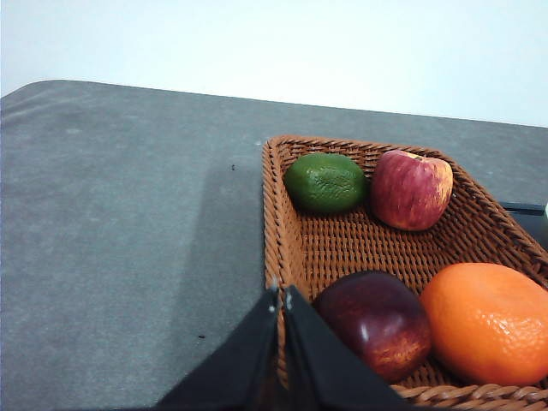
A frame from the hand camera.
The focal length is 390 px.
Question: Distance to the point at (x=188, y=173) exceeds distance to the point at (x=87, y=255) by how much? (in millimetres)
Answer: Roughly 137 mm.

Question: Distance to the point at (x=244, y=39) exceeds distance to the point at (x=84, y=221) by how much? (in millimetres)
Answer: Roughly 320 mm.

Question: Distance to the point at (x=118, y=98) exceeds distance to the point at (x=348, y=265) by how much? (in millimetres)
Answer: Roughly 319 mm.

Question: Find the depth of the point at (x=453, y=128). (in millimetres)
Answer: That's 704 mm.

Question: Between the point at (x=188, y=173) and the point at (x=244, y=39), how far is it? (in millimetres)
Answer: Roughly 332 mm.

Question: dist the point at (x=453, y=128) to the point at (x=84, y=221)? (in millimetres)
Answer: I get 618 mm.

